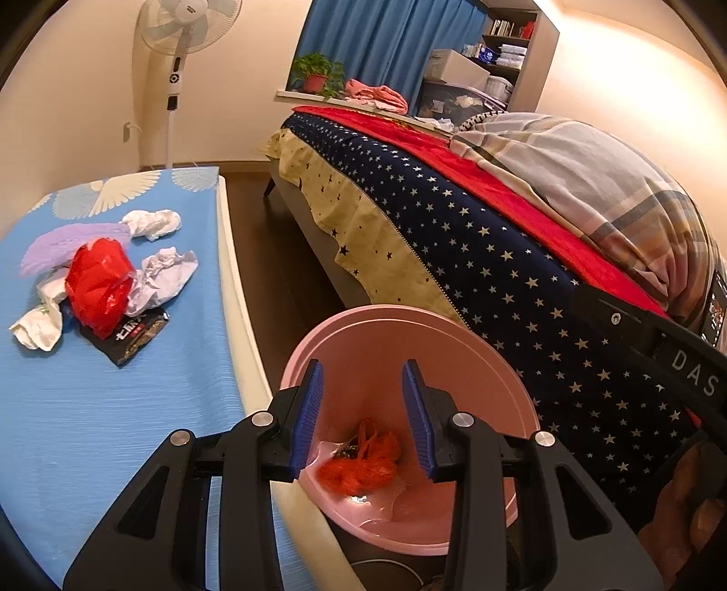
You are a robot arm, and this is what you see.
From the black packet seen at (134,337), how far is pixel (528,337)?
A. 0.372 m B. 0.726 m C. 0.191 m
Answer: A.
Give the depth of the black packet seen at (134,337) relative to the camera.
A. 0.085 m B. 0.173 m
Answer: B.
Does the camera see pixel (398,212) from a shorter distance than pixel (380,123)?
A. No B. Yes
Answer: B.
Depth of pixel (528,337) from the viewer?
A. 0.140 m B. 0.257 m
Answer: B.
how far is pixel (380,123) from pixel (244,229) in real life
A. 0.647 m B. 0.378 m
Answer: A.
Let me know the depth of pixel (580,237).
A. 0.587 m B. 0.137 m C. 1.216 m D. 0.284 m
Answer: D.
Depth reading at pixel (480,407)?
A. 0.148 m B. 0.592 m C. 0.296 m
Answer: C.
